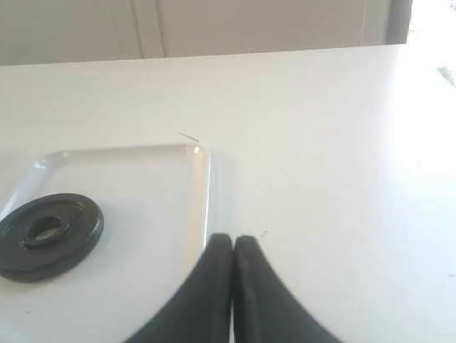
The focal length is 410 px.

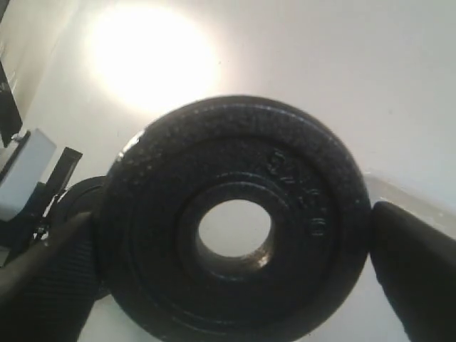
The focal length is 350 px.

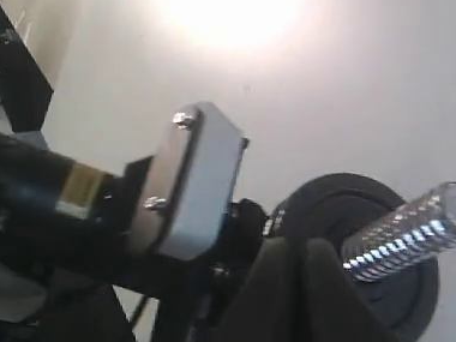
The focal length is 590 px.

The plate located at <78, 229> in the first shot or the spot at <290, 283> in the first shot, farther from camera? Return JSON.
{"result": "plate located at <78, 229> in the first shot"}

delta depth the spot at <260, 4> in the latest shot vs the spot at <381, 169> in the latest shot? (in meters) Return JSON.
{"result_m": 0.15}

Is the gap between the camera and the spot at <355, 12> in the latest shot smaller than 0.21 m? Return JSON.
{"result": false}

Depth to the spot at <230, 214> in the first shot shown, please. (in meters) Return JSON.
{"result_m": 0.37}

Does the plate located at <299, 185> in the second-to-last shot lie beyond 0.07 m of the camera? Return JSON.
{"result": true}

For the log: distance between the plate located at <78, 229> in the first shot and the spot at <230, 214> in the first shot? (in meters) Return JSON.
{"result_m": 0.13}

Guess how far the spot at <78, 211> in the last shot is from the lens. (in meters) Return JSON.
{"result_m": 0.29}

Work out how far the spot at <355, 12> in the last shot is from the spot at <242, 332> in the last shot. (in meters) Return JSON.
{"result_m": 0.36}

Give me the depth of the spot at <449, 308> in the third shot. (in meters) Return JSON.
{"result_m": 0.31}

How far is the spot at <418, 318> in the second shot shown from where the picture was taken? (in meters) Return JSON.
{"result_m": 0.08}

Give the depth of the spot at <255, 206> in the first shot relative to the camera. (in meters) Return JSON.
{"result_m": 0.38}

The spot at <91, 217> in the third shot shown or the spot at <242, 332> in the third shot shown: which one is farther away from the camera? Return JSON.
{"result": "spot at <91, 217> in the third shot shown"}

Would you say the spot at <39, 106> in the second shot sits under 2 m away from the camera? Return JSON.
{"result": true}

